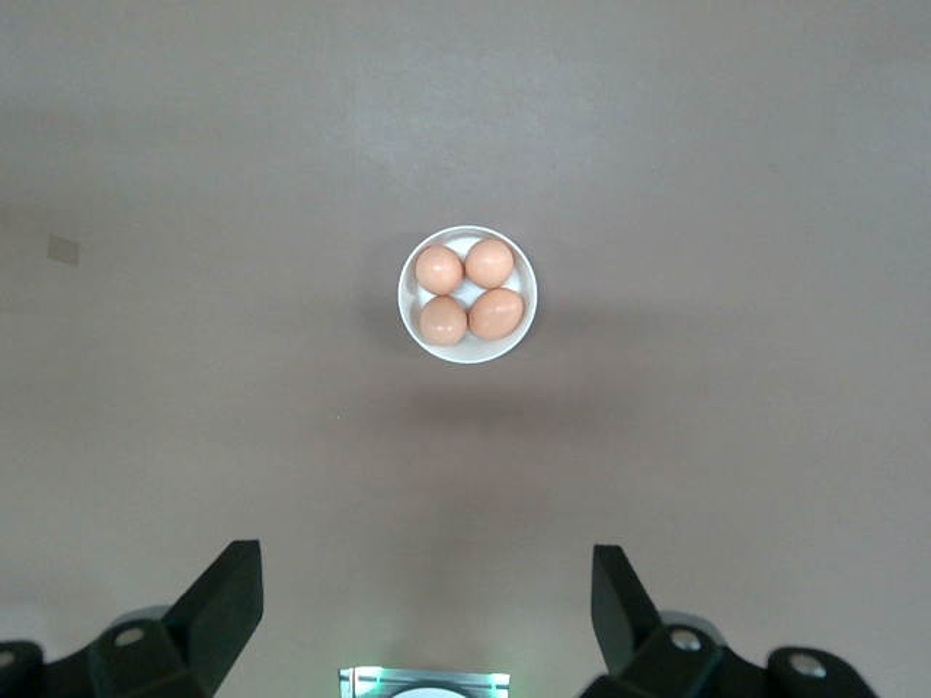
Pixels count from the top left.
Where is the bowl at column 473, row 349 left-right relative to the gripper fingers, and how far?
1.8cm right
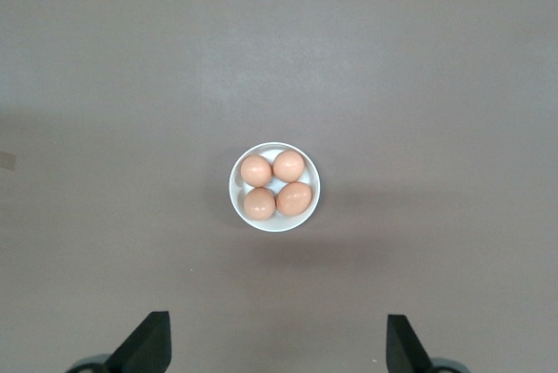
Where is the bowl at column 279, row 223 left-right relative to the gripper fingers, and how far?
2.2cm left
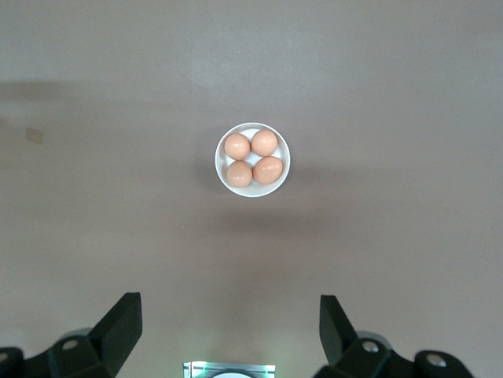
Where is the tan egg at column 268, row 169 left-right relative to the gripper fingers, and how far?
3.8cm right
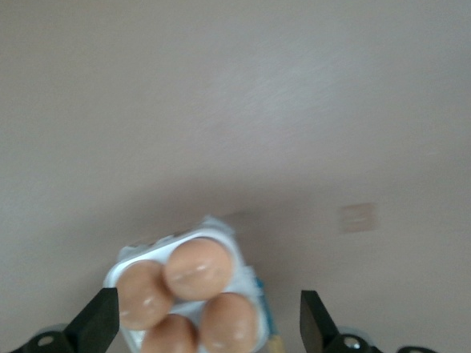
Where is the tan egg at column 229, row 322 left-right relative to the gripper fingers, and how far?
0.9cm right
